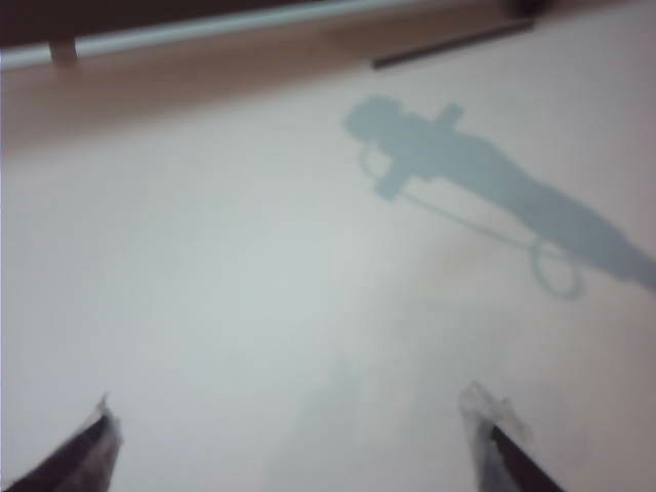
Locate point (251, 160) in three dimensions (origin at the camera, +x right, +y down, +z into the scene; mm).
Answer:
(-79, -81, 435)

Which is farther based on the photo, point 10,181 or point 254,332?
point 10,181

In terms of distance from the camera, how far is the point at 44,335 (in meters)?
0.294

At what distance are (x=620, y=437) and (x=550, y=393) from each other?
0.053 metres

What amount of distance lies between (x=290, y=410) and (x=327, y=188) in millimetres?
210

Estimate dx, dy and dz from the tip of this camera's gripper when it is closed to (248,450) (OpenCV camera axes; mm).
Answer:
(-42, 81, 179)

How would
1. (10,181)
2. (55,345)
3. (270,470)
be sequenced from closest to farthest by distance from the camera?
(270,470) → (55,345) → (10,181)

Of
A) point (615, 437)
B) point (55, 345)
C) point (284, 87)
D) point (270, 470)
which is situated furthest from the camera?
point (284, 87)

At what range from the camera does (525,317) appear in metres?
0.377

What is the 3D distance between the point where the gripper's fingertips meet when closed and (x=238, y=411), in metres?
0.209

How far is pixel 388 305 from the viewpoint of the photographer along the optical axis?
0.359 metres

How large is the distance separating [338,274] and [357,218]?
0.215 feet

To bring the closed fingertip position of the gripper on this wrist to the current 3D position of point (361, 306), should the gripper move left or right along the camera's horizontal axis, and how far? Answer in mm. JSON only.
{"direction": "right", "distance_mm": 28}

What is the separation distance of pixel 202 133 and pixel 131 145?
0.209 ft

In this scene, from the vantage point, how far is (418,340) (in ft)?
1.128

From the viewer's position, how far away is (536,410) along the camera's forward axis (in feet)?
1.069

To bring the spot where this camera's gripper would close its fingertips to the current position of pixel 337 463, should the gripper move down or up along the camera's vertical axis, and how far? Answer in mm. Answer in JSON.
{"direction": "down", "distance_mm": 91}

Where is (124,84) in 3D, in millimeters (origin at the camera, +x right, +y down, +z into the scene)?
(-213, -163, 470)

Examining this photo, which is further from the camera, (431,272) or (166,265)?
(431,272)

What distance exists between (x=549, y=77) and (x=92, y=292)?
64.2 cm

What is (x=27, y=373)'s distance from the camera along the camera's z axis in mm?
278

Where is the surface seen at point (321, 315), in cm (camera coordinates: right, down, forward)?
(-1.1, 5.0, 34.2)

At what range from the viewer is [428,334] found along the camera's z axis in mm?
349

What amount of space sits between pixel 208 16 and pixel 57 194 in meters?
0.286

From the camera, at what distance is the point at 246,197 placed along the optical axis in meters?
0.403

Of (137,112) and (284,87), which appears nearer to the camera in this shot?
(137,112)

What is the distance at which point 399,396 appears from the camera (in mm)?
313
